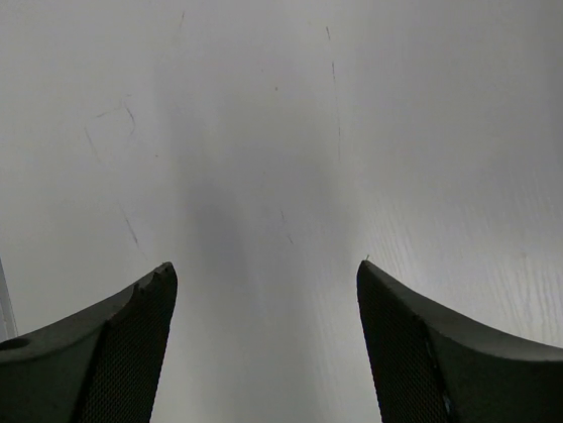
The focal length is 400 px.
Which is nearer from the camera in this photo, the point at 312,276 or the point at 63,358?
the point at 63,358

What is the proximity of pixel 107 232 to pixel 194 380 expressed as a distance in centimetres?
13.9

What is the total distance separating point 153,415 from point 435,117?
1.046 ft

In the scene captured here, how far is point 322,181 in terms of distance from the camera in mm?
297

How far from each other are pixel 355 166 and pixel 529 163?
4.66 inches

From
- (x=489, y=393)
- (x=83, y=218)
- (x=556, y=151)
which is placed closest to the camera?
(x=489, y=393)

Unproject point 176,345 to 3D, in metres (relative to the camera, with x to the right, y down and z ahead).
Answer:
(-0.085, 0.108, 0.312)

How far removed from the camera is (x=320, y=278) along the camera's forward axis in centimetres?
29.7

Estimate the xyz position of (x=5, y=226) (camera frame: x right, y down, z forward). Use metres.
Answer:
(-0.240, 0.013, 0.333)

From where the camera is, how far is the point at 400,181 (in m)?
0.29

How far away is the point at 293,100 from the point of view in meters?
0.30

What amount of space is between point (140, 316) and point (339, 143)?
22.0 centimetres

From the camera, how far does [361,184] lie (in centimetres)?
29.3

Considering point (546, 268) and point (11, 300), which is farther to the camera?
point (11, 300)

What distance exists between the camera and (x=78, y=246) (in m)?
0.32

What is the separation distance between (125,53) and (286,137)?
0.15 m

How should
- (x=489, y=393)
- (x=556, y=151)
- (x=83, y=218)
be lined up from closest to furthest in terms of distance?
(x=489, y=393) < (x=556, y=151) < (x=83, y=218)

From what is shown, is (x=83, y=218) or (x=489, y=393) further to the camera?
(x=83, y=218)

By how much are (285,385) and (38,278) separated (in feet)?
0.74

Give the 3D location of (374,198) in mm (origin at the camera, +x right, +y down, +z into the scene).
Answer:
(68, -10, 291)

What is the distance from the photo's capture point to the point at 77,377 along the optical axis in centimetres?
7.2

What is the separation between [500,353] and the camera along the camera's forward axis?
0.07m

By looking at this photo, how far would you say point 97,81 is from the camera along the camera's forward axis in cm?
32.1
